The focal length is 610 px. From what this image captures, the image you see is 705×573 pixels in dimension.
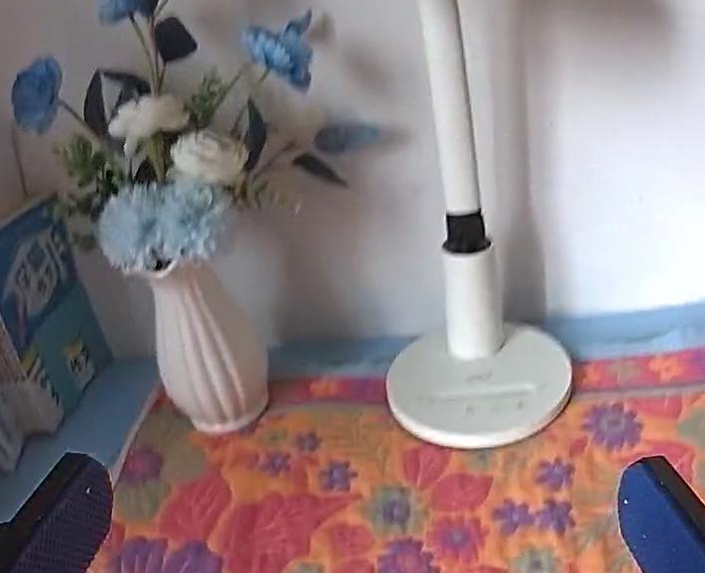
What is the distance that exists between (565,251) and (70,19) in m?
0.531

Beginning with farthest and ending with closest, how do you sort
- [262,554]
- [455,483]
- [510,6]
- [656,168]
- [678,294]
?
[678,294]
[656,168]
[510,6]
[455,483]
[262,554]

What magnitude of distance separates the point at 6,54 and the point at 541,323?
0.618 metres

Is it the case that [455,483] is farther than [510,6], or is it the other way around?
[510,6]

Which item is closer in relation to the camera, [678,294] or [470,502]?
[470,502]

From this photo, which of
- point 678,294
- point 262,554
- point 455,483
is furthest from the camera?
point 678,294

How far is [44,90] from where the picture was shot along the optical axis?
0.422 m

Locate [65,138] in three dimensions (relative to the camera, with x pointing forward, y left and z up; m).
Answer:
(0.559, 0.292, 0.150)

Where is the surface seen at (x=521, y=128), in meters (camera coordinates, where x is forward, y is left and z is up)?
(0.515, -0.150, 0.140)

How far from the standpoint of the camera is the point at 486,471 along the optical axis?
418 mm

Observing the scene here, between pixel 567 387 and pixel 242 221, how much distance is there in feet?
1.100

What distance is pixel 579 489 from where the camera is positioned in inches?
15.00

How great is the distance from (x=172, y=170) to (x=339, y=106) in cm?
17.0

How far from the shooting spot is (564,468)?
0.401 m

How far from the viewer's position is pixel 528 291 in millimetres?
586

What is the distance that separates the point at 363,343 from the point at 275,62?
30.1 cm

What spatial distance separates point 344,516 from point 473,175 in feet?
0.883

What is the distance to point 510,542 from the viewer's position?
35.5cm

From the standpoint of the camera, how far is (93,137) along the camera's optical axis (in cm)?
47.8

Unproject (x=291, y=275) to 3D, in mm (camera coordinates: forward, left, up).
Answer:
(604, 61, 11)

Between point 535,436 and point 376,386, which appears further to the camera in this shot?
point 376,386

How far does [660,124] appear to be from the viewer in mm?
494

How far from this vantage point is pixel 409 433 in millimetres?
468
